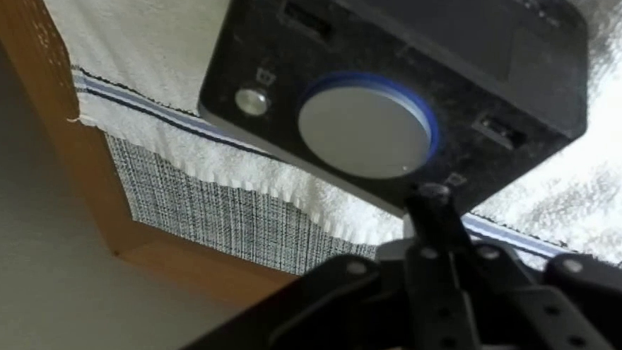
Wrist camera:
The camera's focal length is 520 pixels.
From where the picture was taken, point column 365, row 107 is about 0.143m away.
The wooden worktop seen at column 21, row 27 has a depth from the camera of 0.289m.
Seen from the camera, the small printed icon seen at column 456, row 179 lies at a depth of 0.156m.
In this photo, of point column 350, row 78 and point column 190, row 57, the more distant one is point column 190, row 57.
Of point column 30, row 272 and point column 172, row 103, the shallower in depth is point column 172, row 103.
